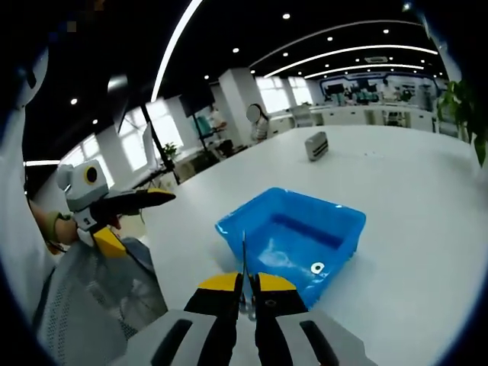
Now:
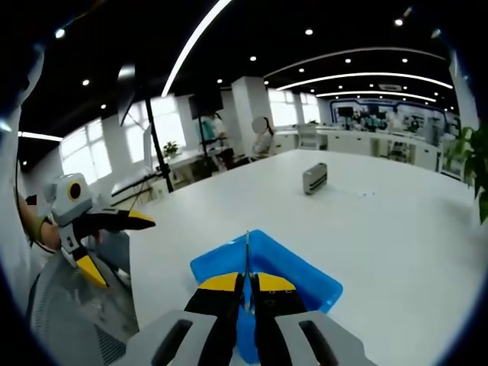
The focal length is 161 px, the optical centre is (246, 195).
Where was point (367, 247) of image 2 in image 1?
[377, 193]
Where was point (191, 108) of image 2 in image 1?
[184, 107]
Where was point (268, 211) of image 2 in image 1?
[278, 179]
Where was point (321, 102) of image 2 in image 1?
[310, 83]
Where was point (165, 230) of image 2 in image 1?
[180, 212]
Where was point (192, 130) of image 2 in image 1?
[188, 128]
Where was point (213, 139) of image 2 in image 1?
[210, 133]
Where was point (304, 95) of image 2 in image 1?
[292, 79]
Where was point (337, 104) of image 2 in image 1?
[326, 82]
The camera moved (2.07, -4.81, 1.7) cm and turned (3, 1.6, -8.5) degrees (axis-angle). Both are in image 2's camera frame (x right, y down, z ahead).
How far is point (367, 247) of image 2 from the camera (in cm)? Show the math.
Match in image 1: (377, 193)
Lens distortion: too large to triangulate
Estimated depth ≈ 21.8 cm
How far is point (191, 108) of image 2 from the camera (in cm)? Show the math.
Match in image 1: (184, 107)
Lens distortion: too large to triangulate
Estimated depth ≈ 181.6 cm
